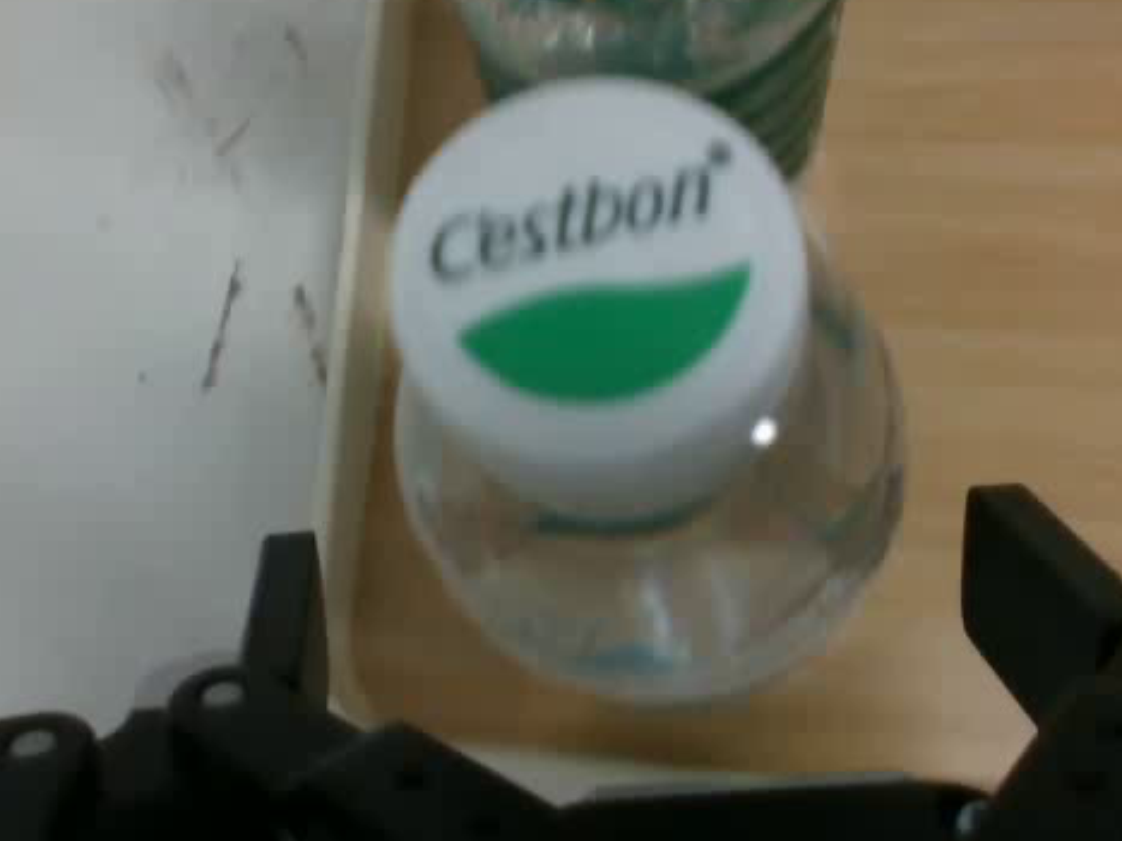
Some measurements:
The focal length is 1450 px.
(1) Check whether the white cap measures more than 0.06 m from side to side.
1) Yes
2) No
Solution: 2
